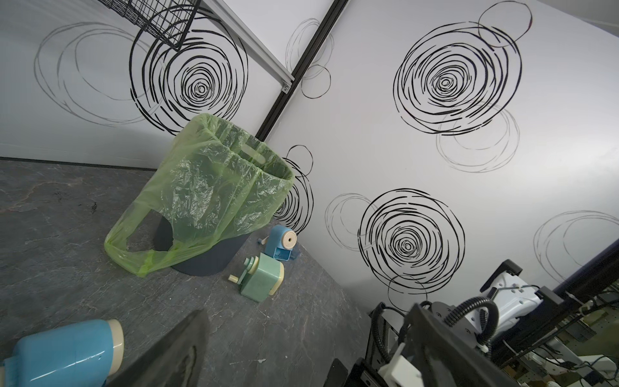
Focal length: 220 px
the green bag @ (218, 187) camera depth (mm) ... 315
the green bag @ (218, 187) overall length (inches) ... 12
